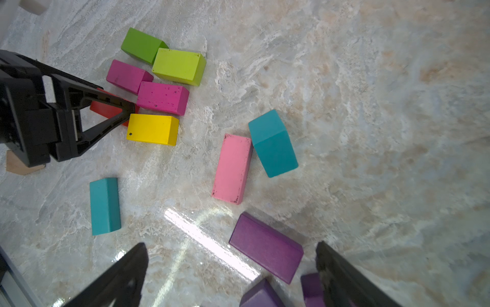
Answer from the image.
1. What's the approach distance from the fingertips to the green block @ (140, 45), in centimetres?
18.8 cm
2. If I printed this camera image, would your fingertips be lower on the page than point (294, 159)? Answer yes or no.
yes
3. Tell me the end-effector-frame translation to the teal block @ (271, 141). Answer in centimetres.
3.0 cm to the right, 3.1 cm up, 7.3 cm forward
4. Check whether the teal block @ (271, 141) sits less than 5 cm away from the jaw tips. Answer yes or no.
no
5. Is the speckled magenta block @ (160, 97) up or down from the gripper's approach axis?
up
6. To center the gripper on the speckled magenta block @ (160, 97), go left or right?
left
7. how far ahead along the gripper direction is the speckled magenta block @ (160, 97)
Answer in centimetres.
14.2 cm
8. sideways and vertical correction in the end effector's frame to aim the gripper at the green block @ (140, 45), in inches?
4.8 in to the left, 4.1 in up
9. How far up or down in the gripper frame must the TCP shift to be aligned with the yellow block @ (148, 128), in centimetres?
2.3 cm up
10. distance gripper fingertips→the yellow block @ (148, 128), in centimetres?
16.4 cm
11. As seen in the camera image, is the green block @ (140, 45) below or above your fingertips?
above
